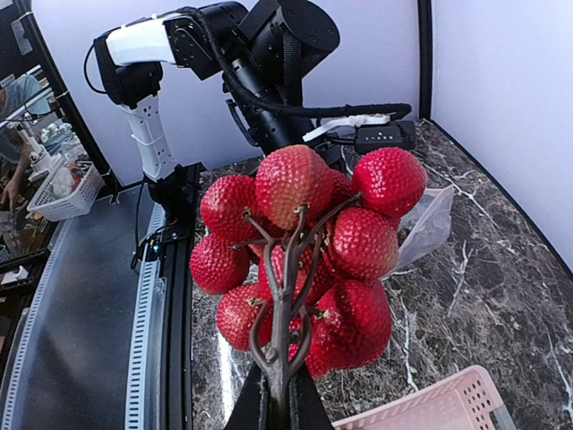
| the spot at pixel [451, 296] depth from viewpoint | 44cm |
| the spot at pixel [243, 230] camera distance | 15cm |
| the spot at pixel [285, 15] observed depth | 20cm |
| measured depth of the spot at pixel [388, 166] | 14cm |
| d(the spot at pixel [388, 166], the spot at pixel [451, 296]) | 42cm |
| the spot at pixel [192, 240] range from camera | 66cm |
